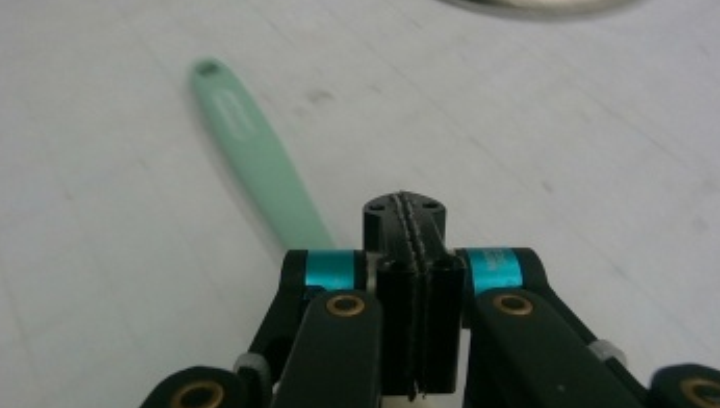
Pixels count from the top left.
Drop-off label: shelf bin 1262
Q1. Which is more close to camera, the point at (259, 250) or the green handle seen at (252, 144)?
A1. the point at (259, 250)

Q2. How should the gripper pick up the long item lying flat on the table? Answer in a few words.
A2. Grip it across its narrow width

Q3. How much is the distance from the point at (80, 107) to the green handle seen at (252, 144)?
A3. 6.7 centimeters

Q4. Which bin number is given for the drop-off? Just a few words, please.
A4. Bin 1262

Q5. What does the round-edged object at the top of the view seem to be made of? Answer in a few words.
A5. Shiny metal

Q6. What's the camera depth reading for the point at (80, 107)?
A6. 15.9 centimeters

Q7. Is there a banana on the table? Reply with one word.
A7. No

